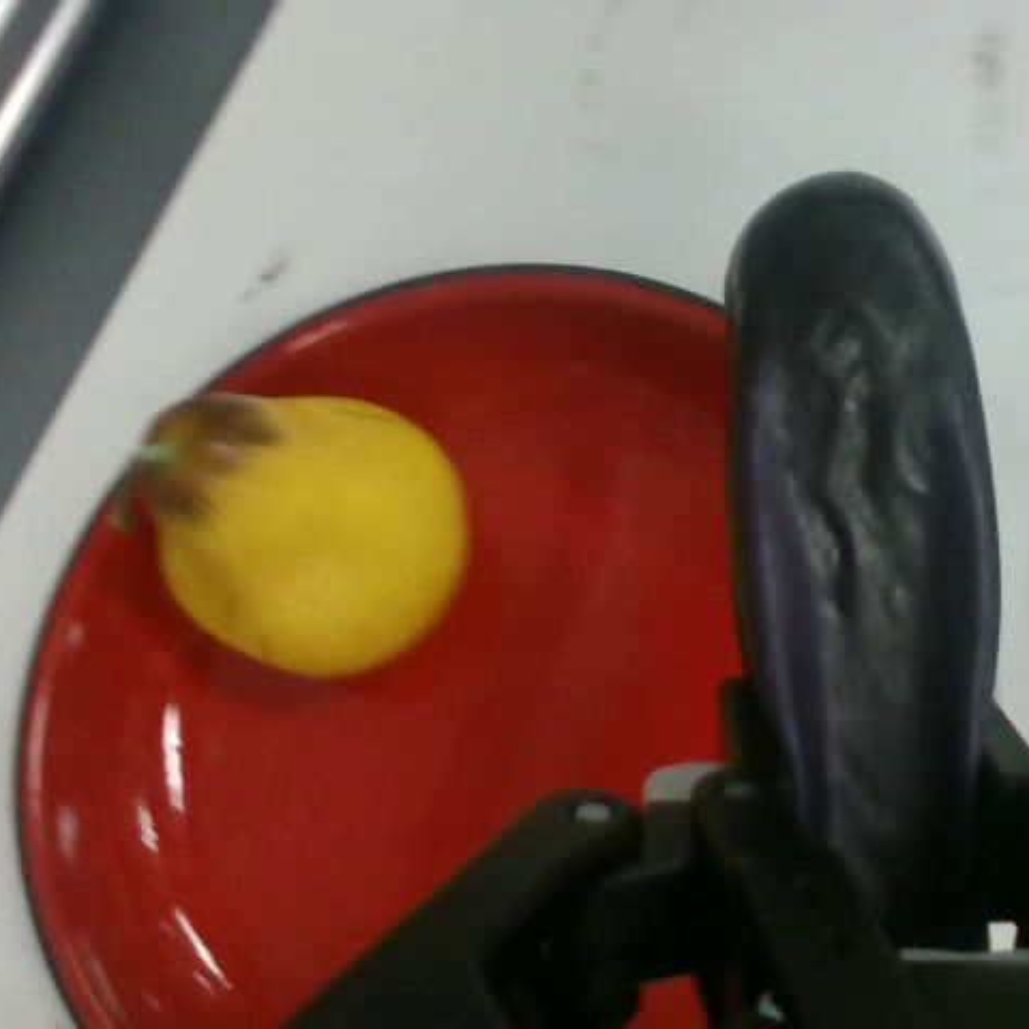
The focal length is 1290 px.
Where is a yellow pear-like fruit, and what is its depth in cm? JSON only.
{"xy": [307, 534], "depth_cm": 31.4}
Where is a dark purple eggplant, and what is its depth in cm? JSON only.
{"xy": [862, 534], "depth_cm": 14.9}
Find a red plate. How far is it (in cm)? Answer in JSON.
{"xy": [575, 710], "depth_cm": 35.1}
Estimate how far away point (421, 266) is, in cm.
38.7
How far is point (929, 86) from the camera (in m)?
0.383
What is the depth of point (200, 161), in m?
0.402
